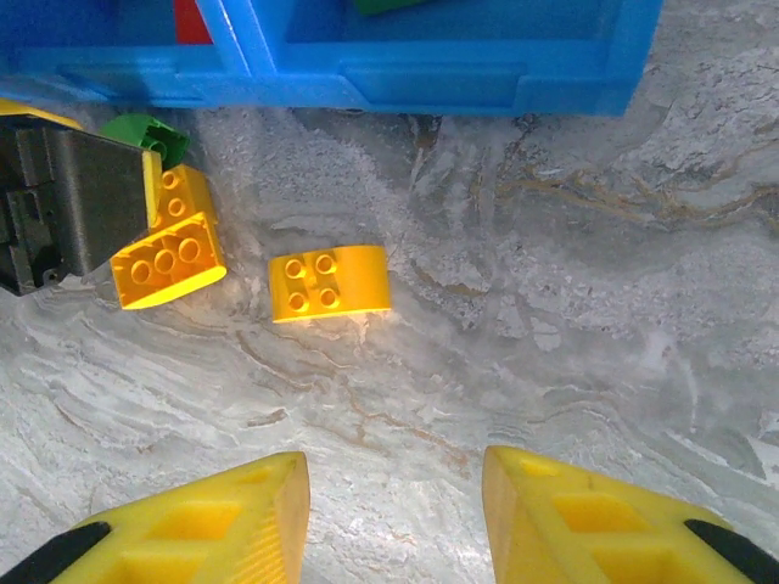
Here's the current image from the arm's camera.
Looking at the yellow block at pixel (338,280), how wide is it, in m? 0.031 m
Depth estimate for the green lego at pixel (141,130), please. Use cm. 24.8 cm
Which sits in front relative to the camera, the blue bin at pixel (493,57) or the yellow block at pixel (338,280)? the blue bin
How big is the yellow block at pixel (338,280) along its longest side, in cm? 5.9 cm
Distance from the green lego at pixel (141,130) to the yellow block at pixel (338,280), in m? 0.135 m
